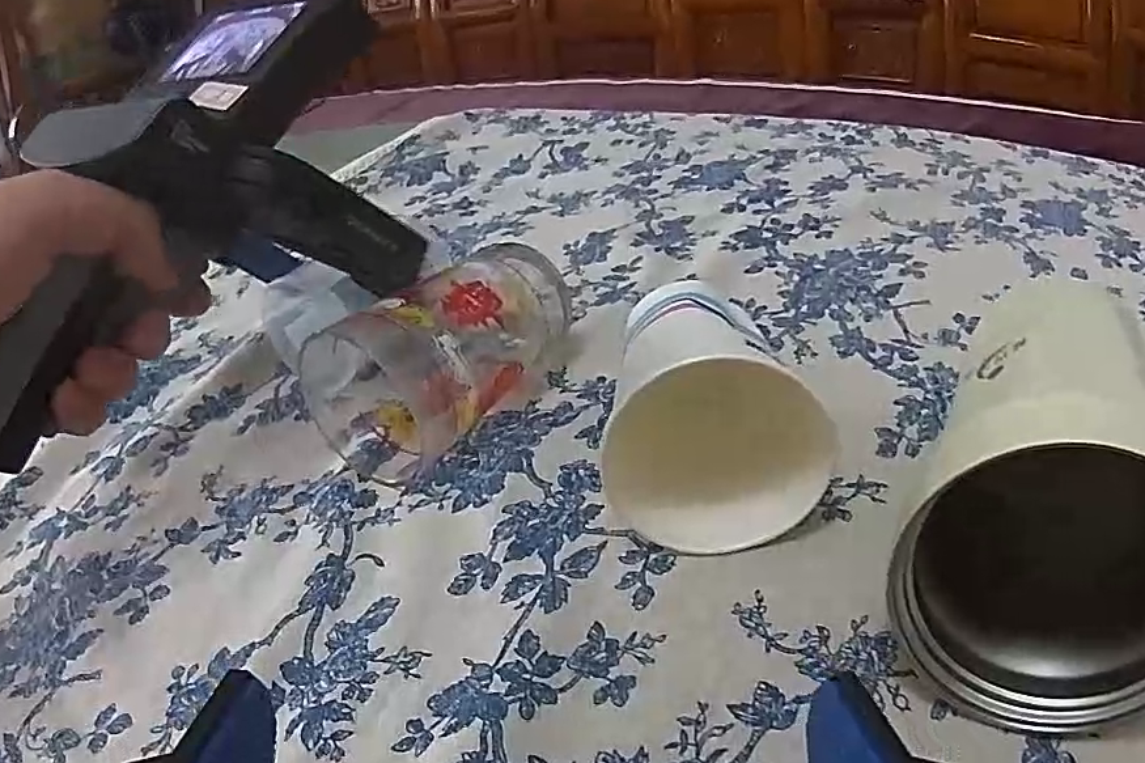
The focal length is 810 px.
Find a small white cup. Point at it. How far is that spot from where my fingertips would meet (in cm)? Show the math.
Where the fingertips would meet: pixel (546, 698), depth ≈ 12.9 cm
Small white cup: pixel (716, 440), depth ≈ 23.7 cm
Forward = object depth − fingertip depth = 23.7 − 12.9 = 10.8 cm
Right of the fingertips ≈ 5.1 cm
Down from the fingertips ≈ -4.7 cm
Straight-line distance = √(forward² + right² + down²) = √(10.8² + 5.1² + (-4.7)²) = 12.8 cm
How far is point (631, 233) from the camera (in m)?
0.445
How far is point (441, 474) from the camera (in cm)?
30.9
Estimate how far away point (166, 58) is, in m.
0.267
